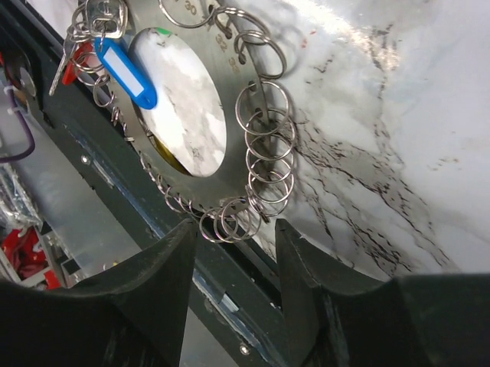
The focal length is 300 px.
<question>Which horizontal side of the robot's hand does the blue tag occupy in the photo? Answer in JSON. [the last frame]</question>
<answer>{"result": "left"}</answer>
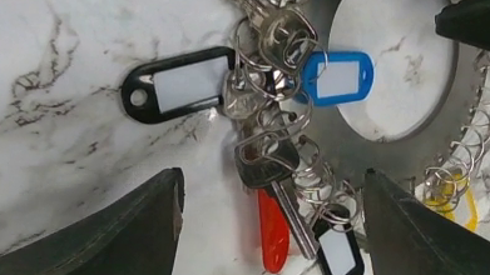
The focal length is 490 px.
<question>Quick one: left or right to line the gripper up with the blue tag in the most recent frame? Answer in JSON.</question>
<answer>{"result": "right"}</answer>
